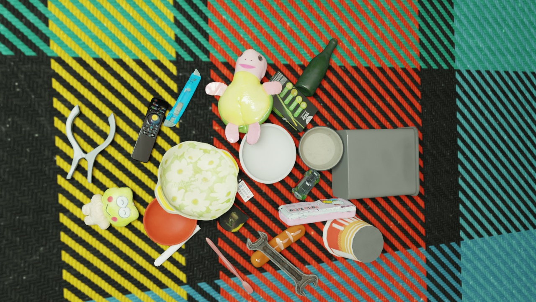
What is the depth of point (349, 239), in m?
0.956
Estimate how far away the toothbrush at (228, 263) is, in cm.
96.1
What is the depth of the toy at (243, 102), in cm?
92.6
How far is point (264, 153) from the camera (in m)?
0.952
